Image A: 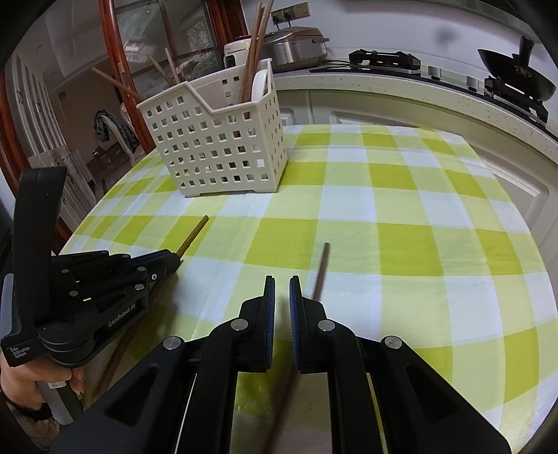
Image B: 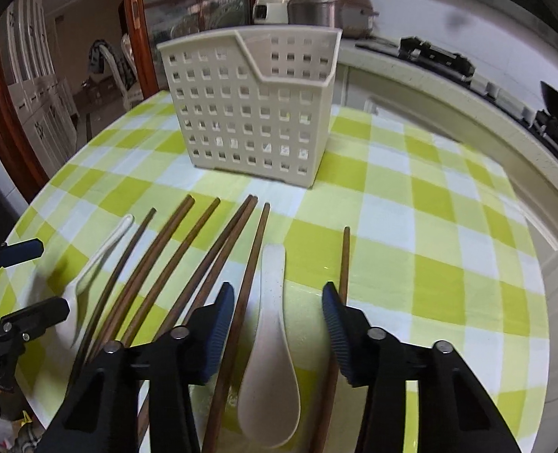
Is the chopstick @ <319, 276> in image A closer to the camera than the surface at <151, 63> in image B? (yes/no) Yes.
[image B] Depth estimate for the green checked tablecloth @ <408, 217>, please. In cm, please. About 20.7 centimeters.
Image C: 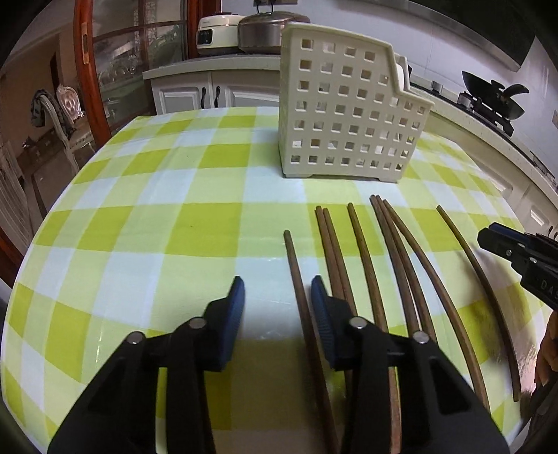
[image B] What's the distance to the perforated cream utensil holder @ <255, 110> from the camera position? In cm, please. About 17.7 centimeters.
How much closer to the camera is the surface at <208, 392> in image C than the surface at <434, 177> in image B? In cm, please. 16.0 centimeters.
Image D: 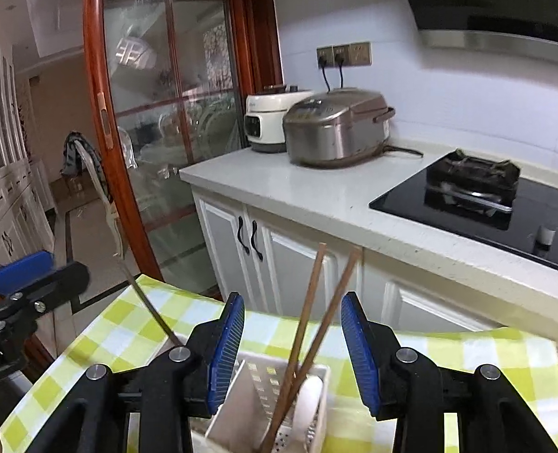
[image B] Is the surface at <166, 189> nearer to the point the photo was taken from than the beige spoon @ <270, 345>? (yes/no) No.
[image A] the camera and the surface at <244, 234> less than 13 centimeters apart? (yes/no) No.
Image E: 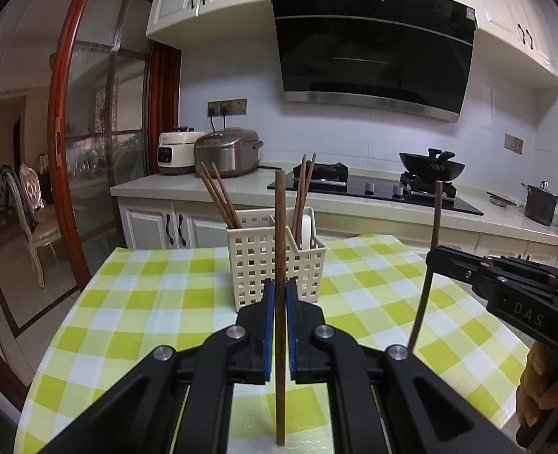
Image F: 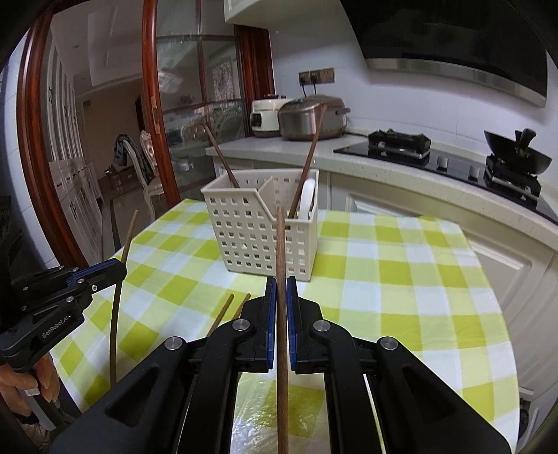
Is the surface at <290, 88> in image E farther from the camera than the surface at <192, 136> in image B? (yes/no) Yes.
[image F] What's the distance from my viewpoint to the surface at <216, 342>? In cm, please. About 6.8 centimeters.
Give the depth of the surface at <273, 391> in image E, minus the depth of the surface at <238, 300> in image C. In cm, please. 12.1 centimeters.
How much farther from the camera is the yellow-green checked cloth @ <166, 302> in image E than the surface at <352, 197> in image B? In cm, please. 14.8 centimeters.
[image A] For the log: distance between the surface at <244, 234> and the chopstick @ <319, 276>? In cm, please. About 8.8 centimeters.
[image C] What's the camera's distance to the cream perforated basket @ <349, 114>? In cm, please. About 16.1 centimeters.
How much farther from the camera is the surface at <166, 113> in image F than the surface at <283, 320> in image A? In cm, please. 83.4 centimeters.
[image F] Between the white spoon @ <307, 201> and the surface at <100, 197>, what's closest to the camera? The white spoon @ <307, 201>.
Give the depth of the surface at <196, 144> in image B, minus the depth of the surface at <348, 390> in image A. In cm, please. 18.1 centimeters.
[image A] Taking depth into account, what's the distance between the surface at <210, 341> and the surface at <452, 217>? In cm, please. About 23.5 centimeters.
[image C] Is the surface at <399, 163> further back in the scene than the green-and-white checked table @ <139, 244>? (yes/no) Yes.
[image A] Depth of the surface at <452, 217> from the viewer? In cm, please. About 17.2 centimeters.
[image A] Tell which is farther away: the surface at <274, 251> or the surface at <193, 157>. The surface at <193, 157>.
